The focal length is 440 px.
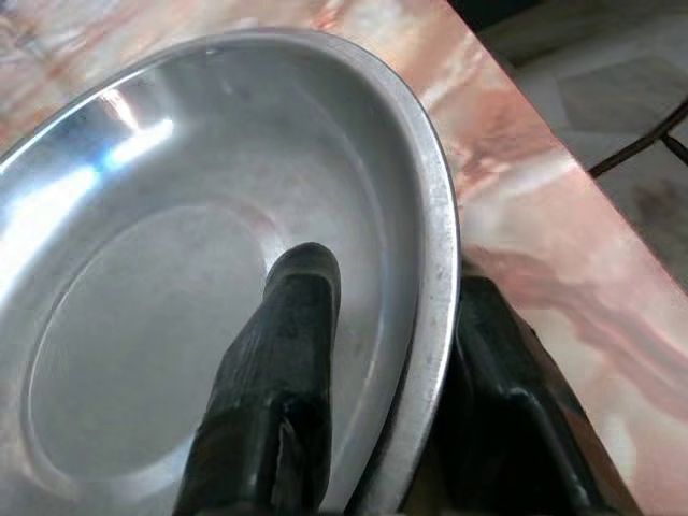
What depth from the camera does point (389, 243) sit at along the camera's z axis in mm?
113

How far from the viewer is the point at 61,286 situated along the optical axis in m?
0.17

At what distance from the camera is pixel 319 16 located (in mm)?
205

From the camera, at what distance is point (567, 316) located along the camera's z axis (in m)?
0.10

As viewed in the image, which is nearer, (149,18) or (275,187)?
(275,187)

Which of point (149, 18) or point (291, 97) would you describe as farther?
point (149, 18)

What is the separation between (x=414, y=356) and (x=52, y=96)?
36.4 centimetres

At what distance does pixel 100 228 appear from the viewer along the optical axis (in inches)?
7.11

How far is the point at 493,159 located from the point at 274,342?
96 millimetres

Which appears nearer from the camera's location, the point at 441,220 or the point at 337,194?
the point at 441,220

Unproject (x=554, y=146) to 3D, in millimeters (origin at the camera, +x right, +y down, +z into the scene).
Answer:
(60, -31, 124)

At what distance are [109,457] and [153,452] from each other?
0.60 inches

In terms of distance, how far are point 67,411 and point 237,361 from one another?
4.21 inches

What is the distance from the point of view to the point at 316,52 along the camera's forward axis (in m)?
0.13

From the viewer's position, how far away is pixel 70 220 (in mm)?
180

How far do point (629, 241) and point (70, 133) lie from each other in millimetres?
196

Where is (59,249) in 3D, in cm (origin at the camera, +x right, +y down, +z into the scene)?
(-11.8, -0.1, 17.8)

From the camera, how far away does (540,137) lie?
12.8cm

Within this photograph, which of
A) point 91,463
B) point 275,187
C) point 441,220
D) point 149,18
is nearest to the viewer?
point 441,220

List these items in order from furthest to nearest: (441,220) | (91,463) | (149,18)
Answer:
1. (149,18)
2. (91,463)
3. (441,220)

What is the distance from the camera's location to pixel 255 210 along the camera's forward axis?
0.492ft

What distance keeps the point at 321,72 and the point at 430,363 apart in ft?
0.33

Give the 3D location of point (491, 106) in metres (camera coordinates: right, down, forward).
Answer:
(0.048, -0.048, 0.140)
